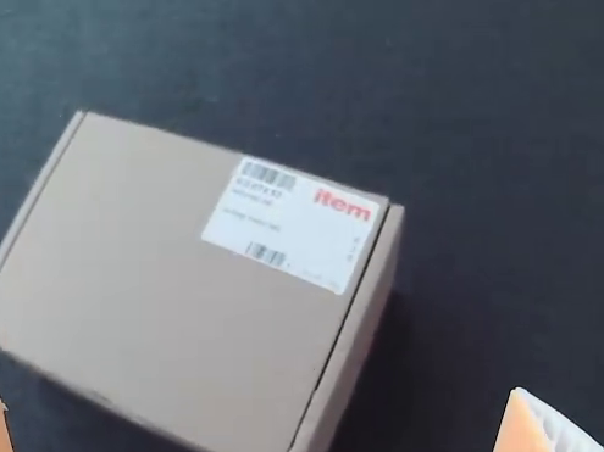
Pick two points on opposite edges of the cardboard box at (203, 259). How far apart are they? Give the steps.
True span ≈ 12.9 cm
Endpoints: (131, 419), (251, 157)
Span in pixels = √((251 − 131)² + (419 − 157)²) = 288 px
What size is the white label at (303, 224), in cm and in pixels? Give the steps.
True span ≈ 6.8 cm
Endpoints: (222, 192), (362, 249)
Span in pixels = √((362 − 222)² + (249 − 192)²) = 151 px
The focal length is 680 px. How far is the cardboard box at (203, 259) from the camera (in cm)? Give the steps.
Distance from the camera = focal length × true span / span in pixels = 680 × 12.9 / 288 = 30.5 cm
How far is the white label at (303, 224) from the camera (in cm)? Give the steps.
Distance from the camera = focal length × true span / span in pixels = 680 × 6.8 / 151 = 30.6 cm
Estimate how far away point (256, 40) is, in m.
0.44
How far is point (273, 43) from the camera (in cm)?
44.1
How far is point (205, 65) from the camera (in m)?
0.44
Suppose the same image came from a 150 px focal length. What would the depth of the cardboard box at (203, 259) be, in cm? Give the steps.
Distance from the camera = focal length × true span / span in pixels = 150 × 12.9 / 288 = 6.7 cm
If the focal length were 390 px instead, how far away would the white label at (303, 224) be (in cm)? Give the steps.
Distance from the camera = focal length × true span / span in pixels = 390 × 6.8 / 151 = 17.6 cm
